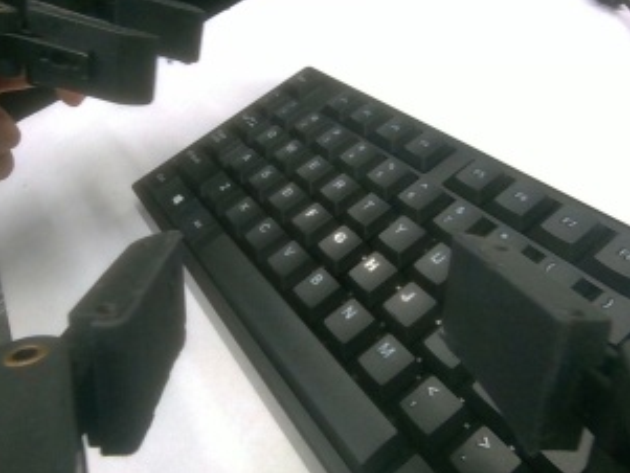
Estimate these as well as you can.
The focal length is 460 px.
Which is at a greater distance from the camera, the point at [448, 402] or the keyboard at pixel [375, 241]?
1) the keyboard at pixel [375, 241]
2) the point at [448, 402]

1

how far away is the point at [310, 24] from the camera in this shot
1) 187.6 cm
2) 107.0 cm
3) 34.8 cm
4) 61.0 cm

3

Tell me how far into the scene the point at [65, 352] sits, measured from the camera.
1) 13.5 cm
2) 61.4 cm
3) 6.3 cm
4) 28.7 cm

3

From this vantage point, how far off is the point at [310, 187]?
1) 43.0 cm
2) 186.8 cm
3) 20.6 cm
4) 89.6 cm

3

